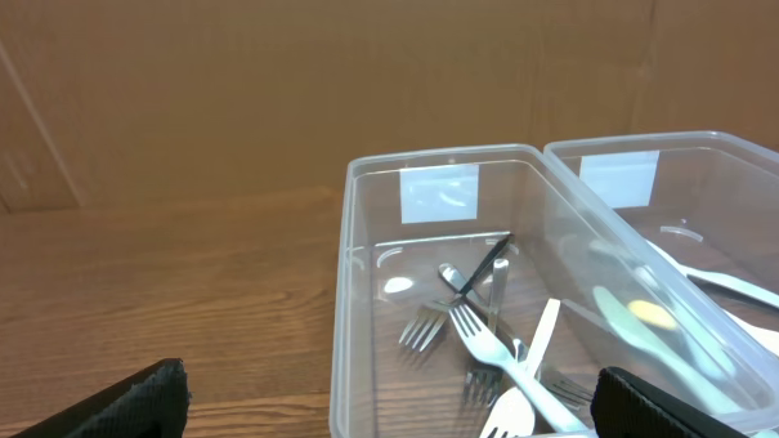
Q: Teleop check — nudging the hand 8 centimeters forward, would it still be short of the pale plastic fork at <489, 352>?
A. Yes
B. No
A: A
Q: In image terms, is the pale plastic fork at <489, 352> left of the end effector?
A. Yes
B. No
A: B
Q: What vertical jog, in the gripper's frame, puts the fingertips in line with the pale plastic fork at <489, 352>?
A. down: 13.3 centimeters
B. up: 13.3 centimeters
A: A
